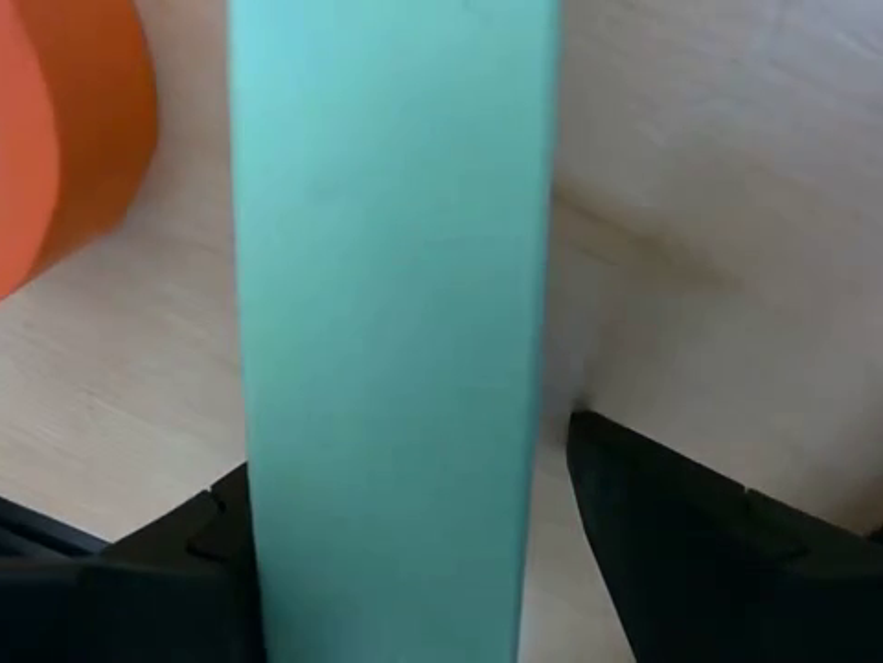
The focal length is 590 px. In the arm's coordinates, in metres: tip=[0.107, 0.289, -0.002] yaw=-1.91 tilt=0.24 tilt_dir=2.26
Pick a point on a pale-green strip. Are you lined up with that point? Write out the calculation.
Pale-green strip: pixel (394, 91)
Spot straight below the gripper: (452, 423)
Error right in the picture ≈ -0.007 m
Error up in the picture ≈ 0.065 m
Picture right, in the arm's axes = (cos(yaw), sin(yaw)) = (cos(-1.91), sin(-1.91)) = (-0.333, -0.943)
Picture up, in the arm's axes = (-sin(yaw), cos(yaw)) = (0.943, -0.333)
Move = error right * picture right + error up * picture up = -0.007 * (-0.333, -0.943) + 0.065 * (0.943, -0.333) = (0.064, -0.015) m
New position = tip + move = (0.107, 0.289) + (0.064, -0.015) = (0.171, 0.274) m
Distance to move = sqrt(0.064^2 + (-0.015)^2) = 0.066 m
Lined up (within 0.02 m)? 0.066 >= 0.02, so no
